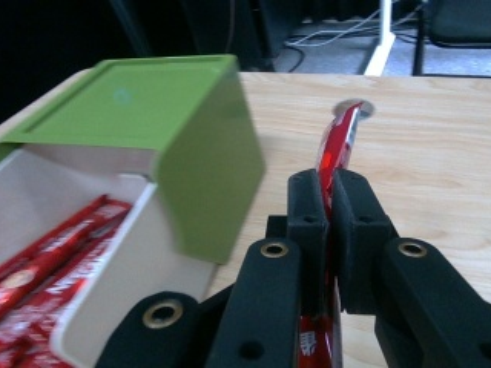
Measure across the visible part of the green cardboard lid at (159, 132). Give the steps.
Actual size ≈ 17.8 cm
Opposite edges: (66, 91), (259, 177)
Size in pixels = √((259 - 66)² + (177 - 91)²) = 211 px
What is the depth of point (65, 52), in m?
1.154
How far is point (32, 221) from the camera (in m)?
0.252
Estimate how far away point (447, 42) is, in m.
0.901
